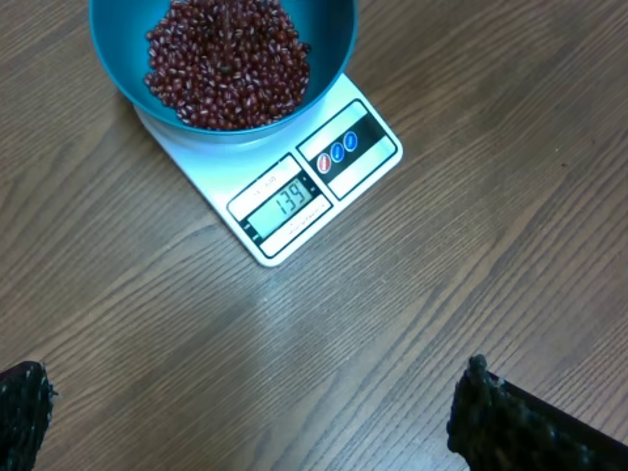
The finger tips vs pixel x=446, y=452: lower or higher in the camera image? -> Higher.
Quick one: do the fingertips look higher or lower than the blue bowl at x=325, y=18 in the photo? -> Lower.
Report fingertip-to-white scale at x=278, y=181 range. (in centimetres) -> 25.3 cm.
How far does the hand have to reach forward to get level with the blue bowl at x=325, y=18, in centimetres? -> 27.3 cm.
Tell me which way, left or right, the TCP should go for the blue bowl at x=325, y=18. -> Right.
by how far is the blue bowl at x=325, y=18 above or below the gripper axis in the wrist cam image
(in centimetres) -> Up by 7.9 cm.
